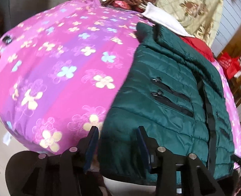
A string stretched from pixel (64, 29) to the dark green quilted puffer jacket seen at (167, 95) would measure 39.1 cm.
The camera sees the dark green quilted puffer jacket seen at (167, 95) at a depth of 20.4 cm.
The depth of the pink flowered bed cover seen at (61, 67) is 20.6 cm.
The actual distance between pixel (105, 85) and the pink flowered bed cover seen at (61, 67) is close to 10.7 cm.
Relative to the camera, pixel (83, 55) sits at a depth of 24.0 cm.
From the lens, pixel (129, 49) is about 30.9 cm away.
